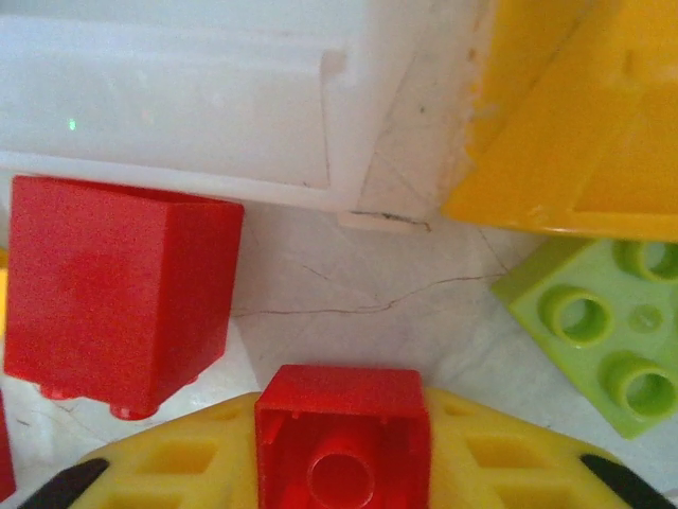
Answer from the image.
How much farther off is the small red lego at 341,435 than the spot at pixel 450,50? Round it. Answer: My estimate is 0.04 metres.
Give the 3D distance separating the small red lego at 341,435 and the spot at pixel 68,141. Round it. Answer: Around 0.07 metres, point to point.
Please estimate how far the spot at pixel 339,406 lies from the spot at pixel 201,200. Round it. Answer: Around 0.05 metres.
